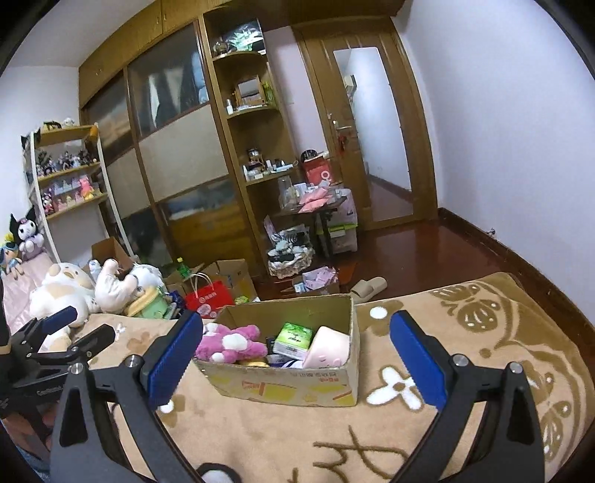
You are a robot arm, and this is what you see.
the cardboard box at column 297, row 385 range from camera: 0.260 m.
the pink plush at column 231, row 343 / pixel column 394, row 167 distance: 1.947 m.
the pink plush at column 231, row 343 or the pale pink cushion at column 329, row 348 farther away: The pink plush.
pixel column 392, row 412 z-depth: 0.234 m.
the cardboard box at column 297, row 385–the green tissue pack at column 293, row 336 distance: 0.096 m.
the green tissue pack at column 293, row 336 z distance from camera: 0.348 m.
